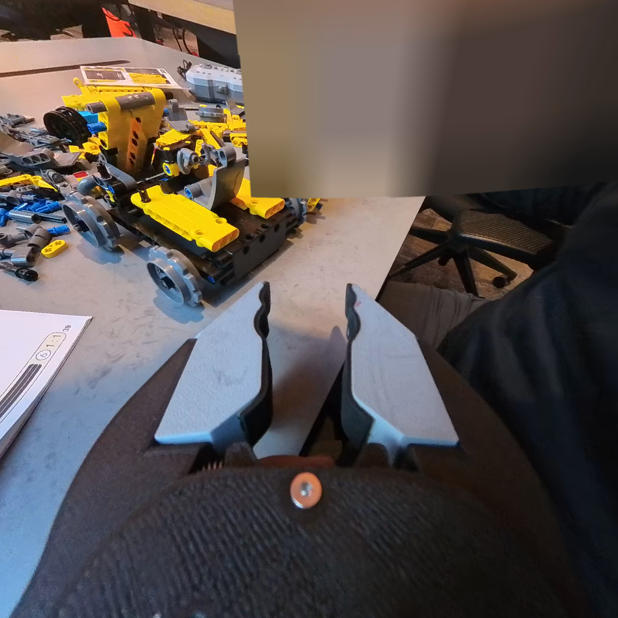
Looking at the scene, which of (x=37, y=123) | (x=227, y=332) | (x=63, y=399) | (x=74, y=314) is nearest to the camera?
(x=227, y=332)

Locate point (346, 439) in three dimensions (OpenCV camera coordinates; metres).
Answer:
(0.020, 0.069, 0.138)

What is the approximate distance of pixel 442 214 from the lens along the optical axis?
872mm

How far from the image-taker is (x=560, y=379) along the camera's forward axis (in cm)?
14.6

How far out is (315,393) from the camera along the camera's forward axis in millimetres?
145

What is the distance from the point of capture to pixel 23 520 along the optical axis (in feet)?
0.325

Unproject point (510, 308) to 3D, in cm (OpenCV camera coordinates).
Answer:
(16.3, -0.1, 21.0)

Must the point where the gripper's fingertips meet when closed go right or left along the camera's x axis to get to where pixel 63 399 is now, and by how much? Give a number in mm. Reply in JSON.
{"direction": "left", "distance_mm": 119}

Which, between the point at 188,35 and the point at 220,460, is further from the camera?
the point at 188,35

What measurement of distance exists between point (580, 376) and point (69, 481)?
24.6 cm

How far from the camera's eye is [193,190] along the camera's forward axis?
170 mm

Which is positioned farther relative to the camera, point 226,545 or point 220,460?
point 220,460

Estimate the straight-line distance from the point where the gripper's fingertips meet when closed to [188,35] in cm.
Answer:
436.3

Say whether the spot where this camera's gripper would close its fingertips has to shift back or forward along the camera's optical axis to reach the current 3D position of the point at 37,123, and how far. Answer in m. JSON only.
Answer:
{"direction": "forward", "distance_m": 0.139}

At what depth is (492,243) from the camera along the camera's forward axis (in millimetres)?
333

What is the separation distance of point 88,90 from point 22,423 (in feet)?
1.316

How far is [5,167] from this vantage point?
210 mm

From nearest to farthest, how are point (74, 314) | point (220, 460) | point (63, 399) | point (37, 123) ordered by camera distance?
point (220, 460), point (63, 399), point (74, 314), point (37, 123)

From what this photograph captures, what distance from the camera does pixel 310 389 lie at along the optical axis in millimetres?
146

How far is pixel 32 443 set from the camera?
0.375ft

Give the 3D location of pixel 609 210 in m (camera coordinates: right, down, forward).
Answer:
(0.174, -0.057, 0.150)

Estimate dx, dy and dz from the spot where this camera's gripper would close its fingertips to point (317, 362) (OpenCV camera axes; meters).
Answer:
(0.005, 0.047, 0.005)

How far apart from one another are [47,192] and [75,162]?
0.048 m

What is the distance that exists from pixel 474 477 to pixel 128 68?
700mm

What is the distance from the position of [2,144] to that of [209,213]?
0.685ft

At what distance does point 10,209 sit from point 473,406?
0.317 meters

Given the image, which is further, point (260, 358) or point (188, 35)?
point (188, 35)
